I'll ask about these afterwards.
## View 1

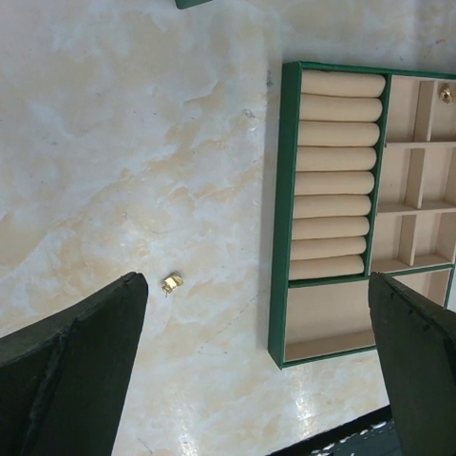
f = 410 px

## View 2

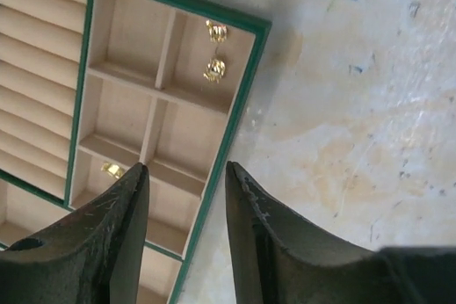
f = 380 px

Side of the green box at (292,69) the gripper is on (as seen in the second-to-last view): left
